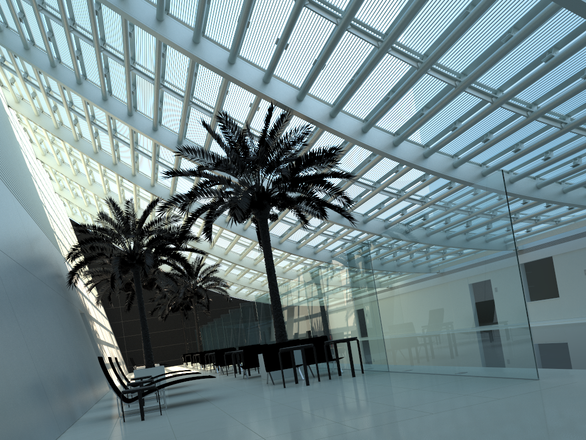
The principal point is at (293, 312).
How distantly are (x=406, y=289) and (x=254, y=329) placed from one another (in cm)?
1254

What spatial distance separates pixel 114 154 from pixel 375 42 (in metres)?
15.3

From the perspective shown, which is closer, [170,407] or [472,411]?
[472,411]

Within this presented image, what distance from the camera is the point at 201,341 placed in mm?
30916

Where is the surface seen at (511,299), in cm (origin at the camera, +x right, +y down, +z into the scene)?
(279, -17, 637)

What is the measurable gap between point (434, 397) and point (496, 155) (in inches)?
408

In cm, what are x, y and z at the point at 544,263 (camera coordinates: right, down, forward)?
(1240, -245, 2460)

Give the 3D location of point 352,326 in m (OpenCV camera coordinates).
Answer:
(1.35, 0.31, 11.26)

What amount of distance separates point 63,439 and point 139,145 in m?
16.4

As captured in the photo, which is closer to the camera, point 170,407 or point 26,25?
point 170,407

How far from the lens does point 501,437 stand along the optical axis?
3755mm

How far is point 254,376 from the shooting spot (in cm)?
1432

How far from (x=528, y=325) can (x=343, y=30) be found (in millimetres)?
7363

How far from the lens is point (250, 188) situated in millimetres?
11558

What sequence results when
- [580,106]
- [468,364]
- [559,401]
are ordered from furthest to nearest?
[580,106], [468,364], [559,401]

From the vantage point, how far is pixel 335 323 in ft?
40.1

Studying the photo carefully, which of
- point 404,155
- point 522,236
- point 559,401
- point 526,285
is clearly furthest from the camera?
point 526,285

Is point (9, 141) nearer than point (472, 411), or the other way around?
point (472, 411)

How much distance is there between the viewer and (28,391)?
22.6ft

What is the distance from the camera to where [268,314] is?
18.1 meters

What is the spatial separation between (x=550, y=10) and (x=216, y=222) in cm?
1798

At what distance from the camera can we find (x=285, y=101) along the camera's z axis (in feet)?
42.0

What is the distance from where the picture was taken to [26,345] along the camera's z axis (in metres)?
7.78
